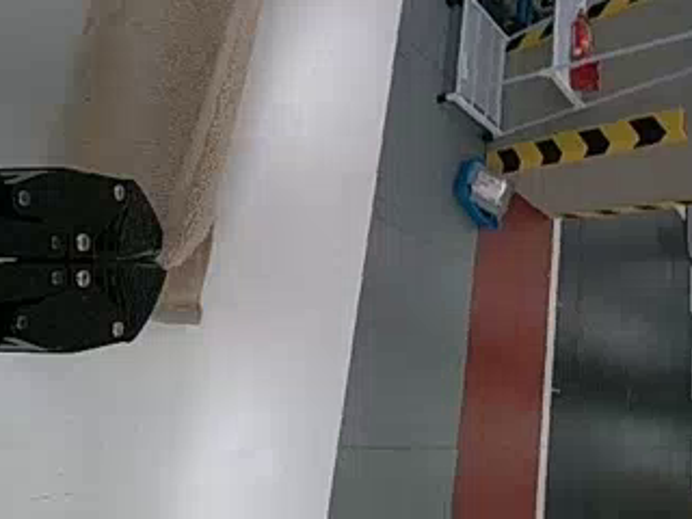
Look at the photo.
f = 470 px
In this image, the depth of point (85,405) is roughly 0.323 m.
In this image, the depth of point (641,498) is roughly 3.828 m.
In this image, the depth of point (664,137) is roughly 1.866 m.
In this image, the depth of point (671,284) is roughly 4.896 m.
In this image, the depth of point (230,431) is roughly 0.402 m.
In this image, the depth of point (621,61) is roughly 2.039 m.
